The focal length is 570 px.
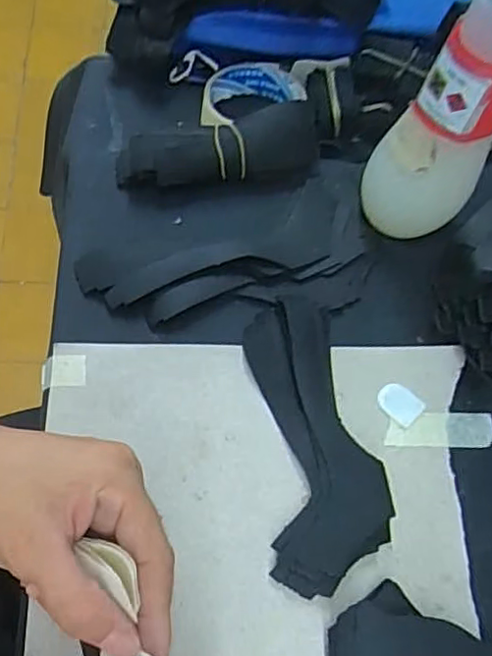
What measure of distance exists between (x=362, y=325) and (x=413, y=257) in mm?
70

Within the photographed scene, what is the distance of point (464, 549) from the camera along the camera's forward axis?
365mm

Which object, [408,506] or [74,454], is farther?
[408,506]

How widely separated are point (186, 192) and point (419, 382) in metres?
0.22

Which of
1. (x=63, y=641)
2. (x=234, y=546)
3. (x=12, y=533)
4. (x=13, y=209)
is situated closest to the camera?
(x=12, y=533)

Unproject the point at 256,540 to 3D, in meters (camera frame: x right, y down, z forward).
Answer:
(0.006, 0.134, 0.346)

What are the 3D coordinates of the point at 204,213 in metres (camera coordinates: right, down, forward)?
(-0.035, -0.083, 0.459)

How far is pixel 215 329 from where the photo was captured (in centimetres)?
41.0

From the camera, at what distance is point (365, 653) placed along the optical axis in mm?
300

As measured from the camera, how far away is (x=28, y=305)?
50.28 inches

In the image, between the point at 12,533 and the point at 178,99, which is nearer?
the point at 12,533

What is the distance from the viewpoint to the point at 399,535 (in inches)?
14.31

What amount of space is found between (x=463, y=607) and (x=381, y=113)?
1.297ft

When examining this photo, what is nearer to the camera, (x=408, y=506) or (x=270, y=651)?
(x=270, y=651)

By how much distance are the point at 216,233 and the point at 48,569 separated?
0.996ft

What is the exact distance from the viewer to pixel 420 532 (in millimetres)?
366

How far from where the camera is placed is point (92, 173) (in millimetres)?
469

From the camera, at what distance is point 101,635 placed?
18.1 centimetres

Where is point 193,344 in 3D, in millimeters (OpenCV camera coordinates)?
(-38, 13, 405)

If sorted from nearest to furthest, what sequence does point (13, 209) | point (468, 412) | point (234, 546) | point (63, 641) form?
1. point (63, 641)
2. point (234, 546)
3. point (468, 412)
4. point (13, 209)

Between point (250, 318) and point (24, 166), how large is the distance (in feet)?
3.93

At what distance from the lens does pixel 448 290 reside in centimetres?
44.4

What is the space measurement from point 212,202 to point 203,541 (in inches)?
10.16
